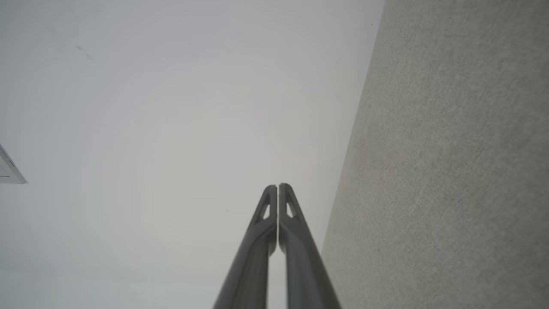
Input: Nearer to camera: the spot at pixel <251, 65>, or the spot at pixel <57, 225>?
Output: the spot at pixel <251, 65>
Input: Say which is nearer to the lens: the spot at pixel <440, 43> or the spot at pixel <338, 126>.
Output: the spot at pixel <440, 43>
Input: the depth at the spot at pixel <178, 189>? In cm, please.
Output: approx. 67.0cm
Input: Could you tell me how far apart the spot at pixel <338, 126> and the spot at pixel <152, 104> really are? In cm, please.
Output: approx. 50.0cm
